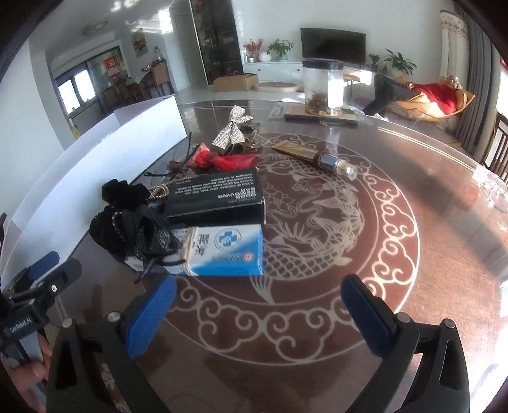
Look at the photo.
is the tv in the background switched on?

no, its screen is dark

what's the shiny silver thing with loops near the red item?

it's a glittery silver bow.

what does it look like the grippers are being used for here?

they seem to be picking up or sorting the small items piled on the table.

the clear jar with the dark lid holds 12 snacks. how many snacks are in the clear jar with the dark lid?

there are 12 snacks in the jar.

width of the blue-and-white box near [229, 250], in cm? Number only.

4.5

